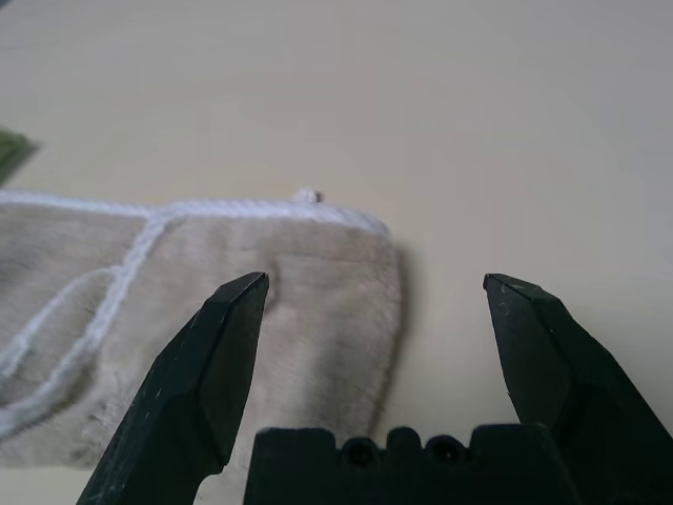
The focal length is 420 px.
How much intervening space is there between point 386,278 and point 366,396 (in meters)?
0.053

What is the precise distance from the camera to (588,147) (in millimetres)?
202

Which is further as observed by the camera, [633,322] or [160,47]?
[160,47]

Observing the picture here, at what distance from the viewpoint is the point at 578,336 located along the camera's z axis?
0.276 ft

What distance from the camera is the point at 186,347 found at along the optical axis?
0.271 ft

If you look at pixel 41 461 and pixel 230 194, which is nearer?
pixel 41 461

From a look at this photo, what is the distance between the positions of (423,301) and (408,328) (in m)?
0.014

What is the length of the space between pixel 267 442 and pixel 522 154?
196 mm

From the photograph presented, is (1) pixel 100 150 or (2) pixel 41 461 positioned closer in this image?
(2) pixel 41 461

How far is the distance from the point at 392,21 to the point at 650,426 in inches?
12.48

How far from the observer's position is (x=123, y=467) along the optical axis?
2.37 inches

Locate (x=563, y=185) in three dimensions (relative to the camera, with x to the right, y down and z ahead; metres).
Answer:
(0.110, -0.032, 0.193)

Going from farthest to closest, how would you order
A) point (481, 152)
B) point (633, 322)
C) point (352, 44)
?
point (352, 44), point (481, 152), point (633, 322)

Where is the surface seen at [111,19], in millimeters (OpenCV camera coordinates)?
(-240, -258, 452)

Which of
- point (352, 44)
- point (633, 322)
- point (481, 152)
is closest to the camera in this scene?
point (633, 322)

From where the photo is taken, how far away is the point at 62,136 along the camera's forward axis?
0.330 metres

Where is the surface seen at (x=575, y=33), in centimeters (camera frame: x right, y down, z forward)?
(15.2, -13.6, 25.3)

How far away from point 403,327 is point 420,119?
0.131 meters

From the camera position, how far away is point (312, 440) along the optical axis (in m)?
0.065

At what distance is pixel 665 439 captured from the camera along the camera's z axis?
0.204ft

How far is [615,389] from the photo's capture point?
0.232ft

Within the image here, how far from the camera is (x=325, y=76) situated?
0.288 meters

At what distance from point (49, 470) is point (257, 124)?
0.709 feet
